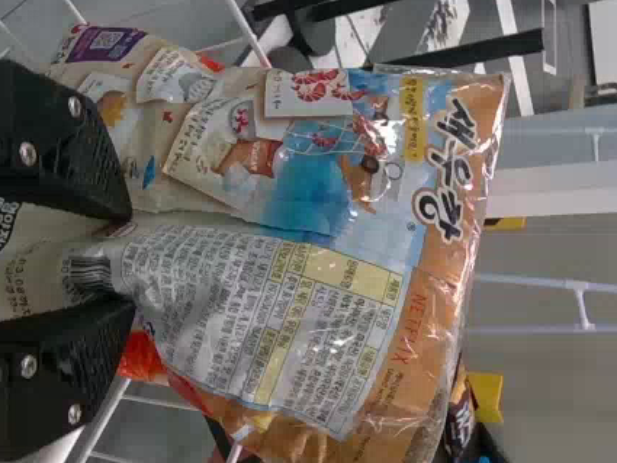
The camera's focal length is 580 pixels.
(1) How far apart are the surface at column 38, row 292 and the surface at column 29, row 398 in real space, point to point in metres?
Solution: 0.055
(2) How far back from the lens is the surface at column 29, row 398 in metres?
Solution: 0.124
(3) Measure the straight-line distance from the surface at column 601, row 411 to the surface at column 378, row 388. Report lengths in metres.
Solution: 1.376
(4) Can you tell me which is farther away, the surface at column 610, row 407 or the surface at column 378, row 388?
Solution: surface at column 610, row 407
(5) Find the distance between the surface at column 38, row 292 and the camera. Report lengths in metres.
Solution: 0.173
